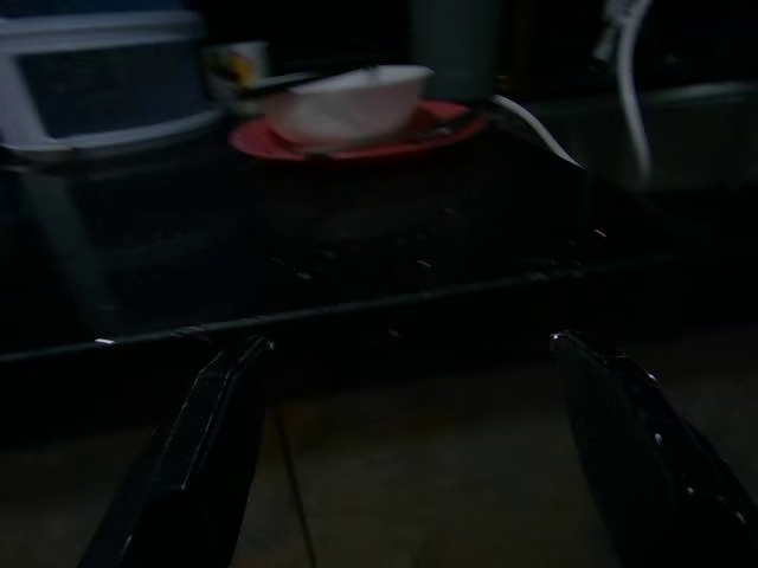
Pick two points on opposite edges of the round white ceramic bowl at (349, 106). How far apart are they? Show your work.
Actual span ≈ 12.1 cm
Edge pixels: (271, 122), (419, 93)
Apparent span = sqrt((419 - 271)^2 + (122 - 93)^2) = 151 px
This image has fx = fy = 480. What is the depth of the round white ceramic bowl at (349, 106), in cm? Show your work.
Depth = focal length * actual span / apparent span = 480 * 12.1 / 151 = 38.5 cm
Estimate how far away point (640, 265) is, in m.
0.192
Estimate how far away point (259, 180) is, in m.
0.336
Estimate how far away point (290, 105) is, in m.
0.358
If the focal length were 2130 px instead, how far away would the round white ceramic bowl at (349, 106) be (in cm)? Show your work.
Depth = focal length * actual span / apparent span = 2130 * 12.1 / 151 = 170.7 cm
